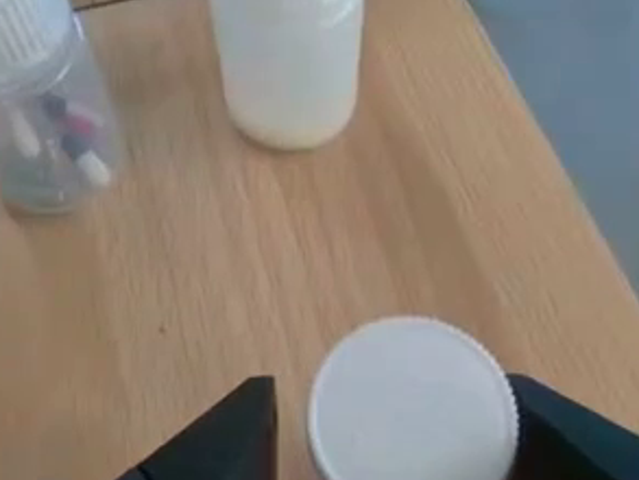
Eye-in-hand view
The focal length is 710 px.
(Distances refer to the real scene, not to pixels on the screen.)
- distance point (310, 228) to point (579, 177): 1.353m
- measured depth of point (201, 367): 0.156m
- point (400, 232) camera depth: 0.174m
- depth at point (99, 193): 0.173m
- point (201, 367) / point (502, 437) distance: 0.088m
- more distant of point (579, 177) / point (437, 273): point (579, 177)
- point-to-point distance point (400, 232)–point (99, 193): 0.074m
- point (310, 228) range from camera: 0.174m
